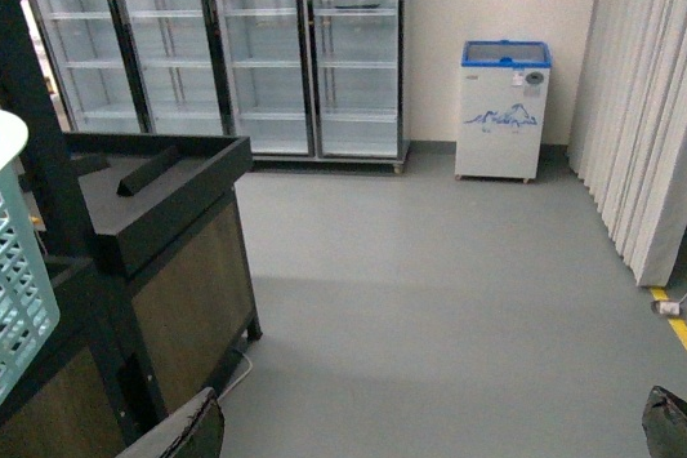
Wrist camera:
the basket at 10,299 lateral displacement from the fingertips: Left 27.6 cm
the basket at 10,299 forward distance from tips along the gripper's pointing direction: 23.8 cm
